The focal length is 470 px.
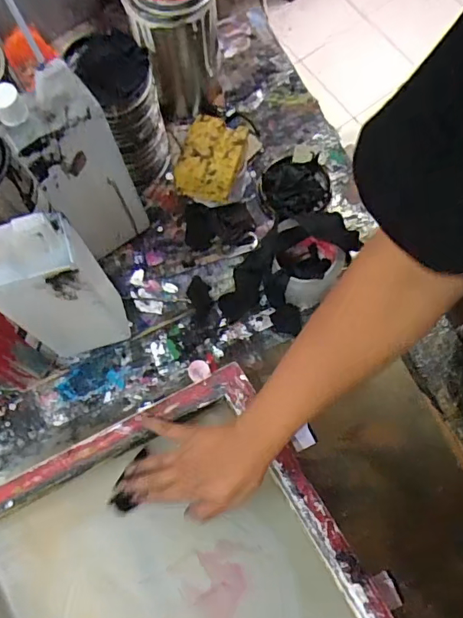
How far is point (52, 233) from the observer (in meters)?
0.441

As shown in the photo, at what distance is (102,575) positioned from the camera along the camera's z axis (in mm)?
489

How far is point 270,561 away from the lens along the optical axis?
498 mm

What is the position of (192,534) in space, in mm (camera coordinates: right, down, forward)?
(-47, 266, 513)

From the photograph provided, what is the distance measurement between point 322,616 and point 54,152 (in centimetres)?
56.0

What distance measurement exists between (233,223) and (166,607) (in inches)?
19.22

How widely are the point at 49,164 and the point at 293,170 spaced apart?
0.326m

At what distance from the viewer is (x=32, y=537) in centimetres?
50.6

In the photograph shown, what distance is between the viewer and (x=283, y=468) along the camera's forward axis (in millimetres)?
519

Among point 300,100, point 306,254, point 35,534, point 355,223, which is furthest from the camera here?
point 300,100

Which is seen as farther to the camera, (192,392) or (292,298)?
(292,298)

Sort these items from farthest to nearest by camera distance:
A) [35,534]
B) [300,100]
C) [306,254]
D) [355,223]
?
[300,100] > [355,223] > [306,254] > [35,534]

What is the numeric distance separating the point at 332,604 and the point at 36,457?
403mm

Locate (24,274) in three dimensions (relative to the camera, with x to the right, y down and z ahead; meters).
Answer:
(-0.182, -0.024, 0.445)

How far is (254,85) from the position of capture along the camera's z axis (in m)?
0.791

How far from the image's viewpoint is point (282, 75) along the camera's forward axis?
80.1 cm

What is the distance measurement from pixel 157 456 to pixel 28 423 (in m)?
0.188

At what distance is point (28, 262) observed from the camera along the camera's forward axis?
0.446 m

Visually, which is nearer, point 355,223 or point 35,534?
point 35,534

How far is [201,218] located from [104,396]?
269 mm

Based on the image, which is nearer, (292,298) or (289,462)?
(289,462)

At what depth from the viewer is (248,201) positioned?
70.8 cm

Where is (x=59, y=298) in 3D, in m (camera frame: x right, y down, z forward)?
(-0.169, -0.004, 0.491)
